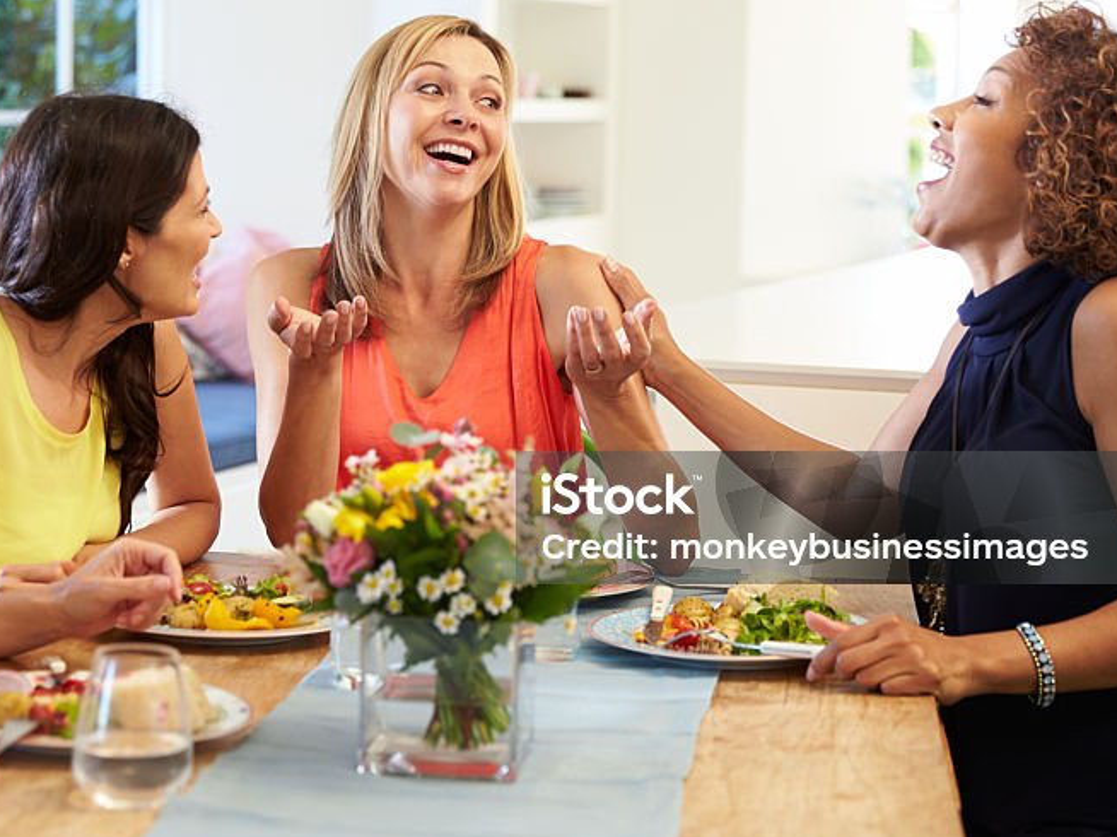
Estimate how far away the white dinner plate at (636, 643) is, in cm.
187.0
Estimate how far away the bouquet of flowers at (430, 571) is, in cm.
145.0
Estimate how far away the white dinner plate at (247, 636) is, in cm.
187.6
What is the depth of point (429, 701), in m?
1.50
